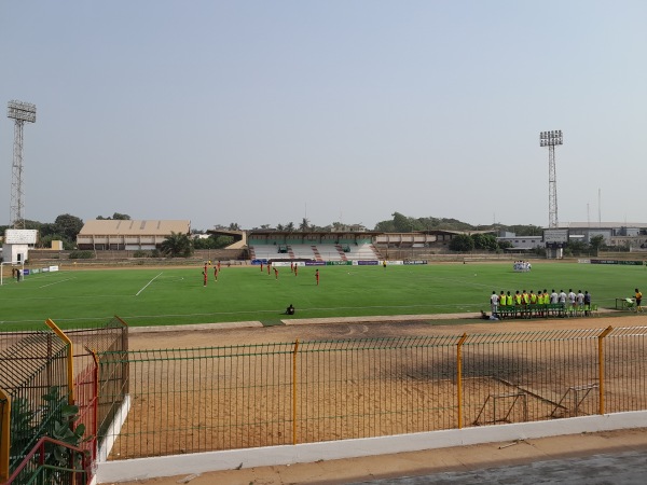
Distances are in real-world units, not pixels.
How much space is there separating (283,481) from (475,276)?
4908 centimetres

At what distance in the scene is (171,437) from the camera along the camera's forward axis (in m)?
9.59

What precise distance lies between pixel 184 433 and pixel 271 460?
2.11 m

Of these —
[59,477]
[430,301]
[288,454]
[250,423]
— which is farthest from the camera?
[430,301]

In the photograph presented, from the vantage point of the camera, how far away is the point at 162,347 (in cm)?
1853

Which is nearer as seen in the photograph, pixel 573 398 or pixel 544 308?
pixel 573 398

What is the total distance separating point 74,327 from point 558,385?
20139 millimetres

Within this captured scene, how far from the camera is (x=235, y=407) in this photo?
36.7 feet

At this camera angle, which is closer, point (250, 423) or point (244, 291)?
point (250, 423)

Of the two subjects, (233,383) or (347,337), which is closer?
(233,383)

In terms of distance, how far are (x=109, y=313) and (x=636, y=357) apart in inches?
982

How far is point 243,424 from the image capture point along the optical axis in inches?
385

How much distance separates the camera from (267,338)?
19891 millimetres

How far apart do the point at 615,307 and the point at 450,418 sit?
77.3 ft

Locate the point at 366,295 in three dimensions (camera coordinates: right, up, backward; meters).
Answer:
(3.07, -3.84, -35.59)

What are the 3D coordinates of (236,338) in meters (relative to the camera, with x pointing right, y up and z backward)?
(-3.51, -3.90, -19.98)

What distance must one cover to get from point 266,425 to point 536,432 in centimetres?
539

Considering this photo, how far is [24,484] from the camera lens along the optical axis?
5.18 metres

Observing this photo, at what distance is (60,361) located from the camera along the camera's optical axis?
8.28m

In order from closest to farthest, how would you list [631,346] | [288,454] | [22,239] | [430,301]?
[288,454] → [631,346] → [430,301] → [22,239]

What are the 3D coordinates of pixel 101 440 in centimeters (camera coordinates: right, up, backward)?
(-384, -343, -856)

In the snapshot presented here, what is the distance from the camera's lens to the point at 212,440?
9453mm

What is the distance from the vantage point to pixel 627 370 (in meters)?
14.1
